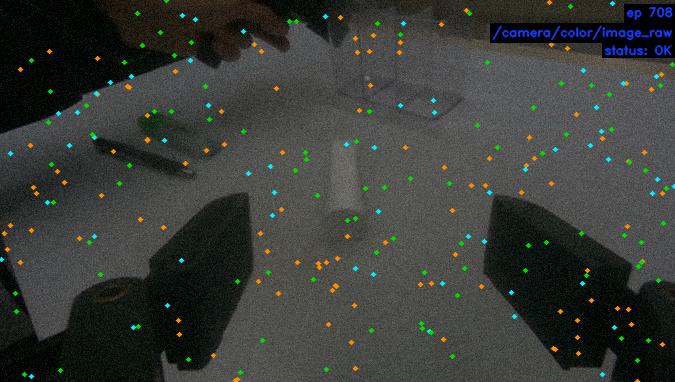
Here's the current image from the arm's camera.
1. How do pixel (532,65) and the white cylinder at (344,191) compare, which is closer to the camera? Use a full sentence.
Out of pixel (532,65) and the white cylinder at (344,191), closest to the camera is the white cylinder at (344,191).
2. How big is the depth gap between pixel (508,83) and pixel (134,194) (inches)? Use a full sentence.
Pixel (508,83) is more remote from the camera than pixel (134,194) by 3.2 in.
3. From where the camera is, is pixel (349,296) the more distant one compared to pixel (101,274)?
no
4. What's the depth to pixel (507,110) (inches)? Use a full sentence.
From where the picture was taken, pixel (507,110) is about 12.5 in away.
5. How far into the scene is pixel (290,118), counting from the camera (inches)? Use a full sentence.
The estimated depth of pixel (290,118) from the camera is 13.8 in.
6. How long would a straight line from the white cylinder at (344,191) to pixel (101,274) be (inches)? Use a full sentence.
The straight-line distance between the white cylinder at (344,191) and pixel (101,274) is 6.4 in.
